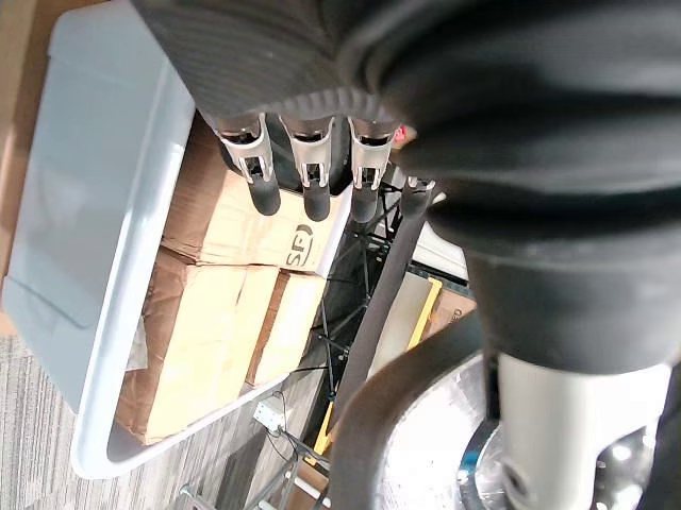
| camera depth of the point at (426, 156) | 69 mm |
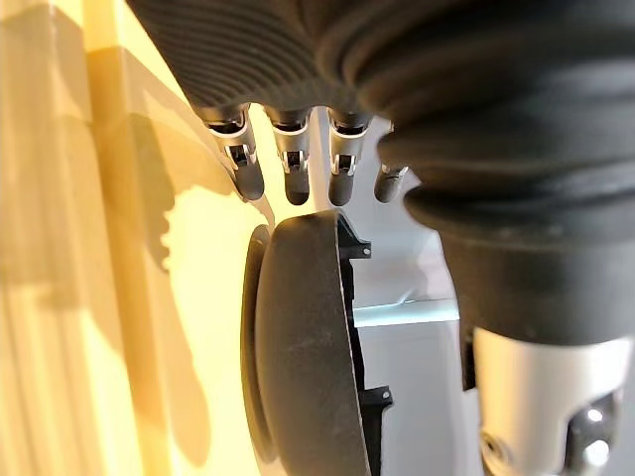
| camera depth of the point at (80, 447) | 69 mm |
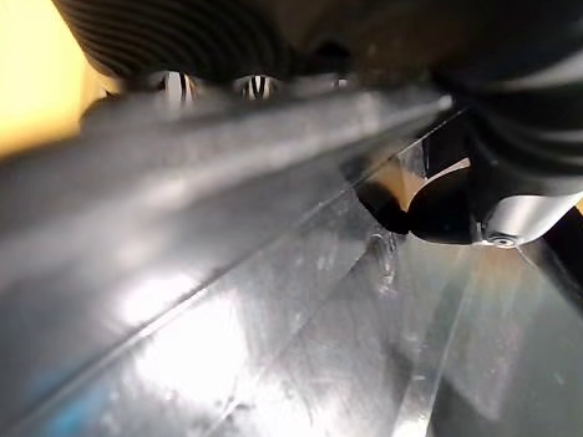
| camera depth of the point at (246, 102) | 62 mm |
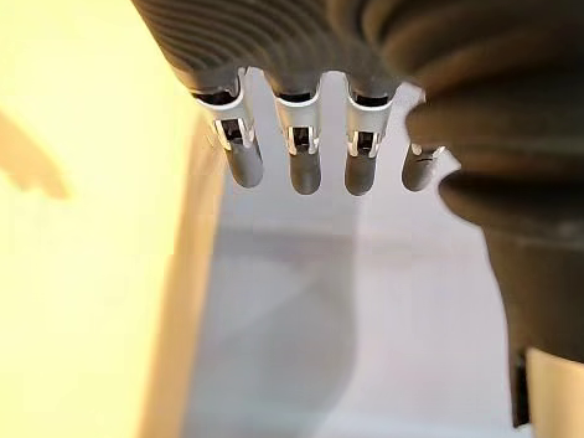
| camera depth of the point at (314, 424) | 486 mm |
